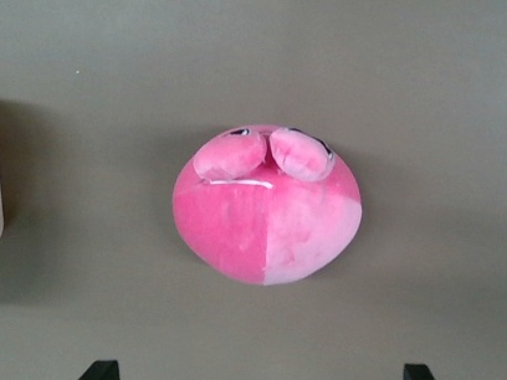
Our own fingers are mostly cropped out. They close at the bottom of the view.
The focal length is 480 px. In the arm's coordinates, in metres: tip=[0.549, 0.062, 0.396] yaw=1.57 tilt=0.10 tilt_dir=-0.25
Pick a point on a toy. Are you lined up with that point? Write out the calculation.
Toy: at (266, 199)
Going straight down, the gripper lands at: (290, 204)
Gap right in the picture: about -0.021 m
Gap up in the picture: about 0.006 m
Picture right, in the arm's axes = (cos(yaw), sin(yaw)) = (cos(1.57), sin(1.57)) = (0.001, 1.000)
Picture up, in the arm's axes = (-sin(yaw), cos(yaw)) = (-1.000, 0.001)
Move = gap right * picture right + gap up * picture up = -0.021 * (0.001, 1.000) + 0.006 * (-1.000, 0.001) = (-0.006, -0.021) m
Goal = tip + move = (0.549, 0.062) + (-0.006, -0.021) = (0.543, 0.041) m
Length of the move = sqrt((-0.006)^2 + (-0.021)^2) = 0.022 m
Lined up (within 0.02 m)? 0.022 >= 0.02, so no
